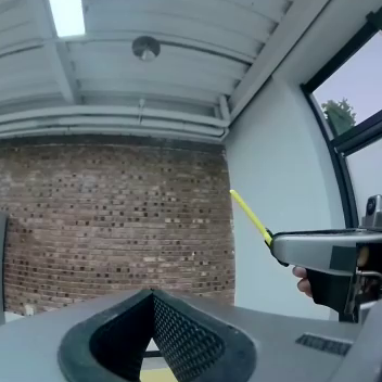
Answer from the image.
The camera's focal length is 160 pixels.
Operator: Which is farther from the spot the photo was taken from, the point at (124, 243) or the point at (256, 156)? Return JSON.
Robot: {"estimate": "point at (256, 156)"}
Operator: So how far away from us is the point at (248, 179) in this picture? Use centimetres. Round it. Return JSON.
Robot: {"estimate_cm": 176}
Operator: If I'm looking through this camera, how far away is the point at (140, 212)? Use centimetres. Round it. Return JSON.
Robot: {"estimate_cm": 158}
